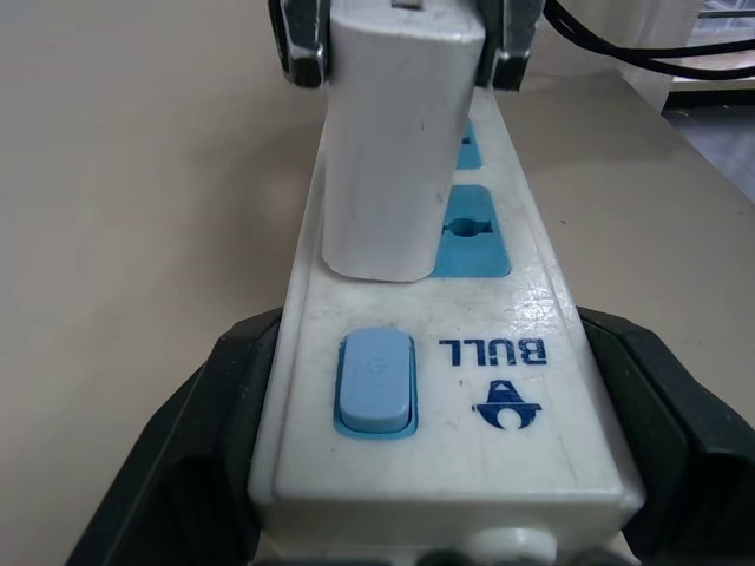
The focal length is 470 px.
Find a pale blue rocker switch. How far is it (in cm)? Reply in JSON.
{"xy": [375, 380], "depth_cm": 7.4}
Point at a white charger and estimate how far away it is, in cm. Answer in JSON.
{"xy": [395, 131], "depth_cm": 7.0}
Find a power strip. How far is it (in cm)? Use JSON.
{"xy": [439, 355], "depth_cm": 8.2}
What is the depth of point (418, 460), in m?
0.068
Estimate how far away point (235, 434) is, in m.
0.065
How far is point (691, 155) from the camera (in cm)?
18.8
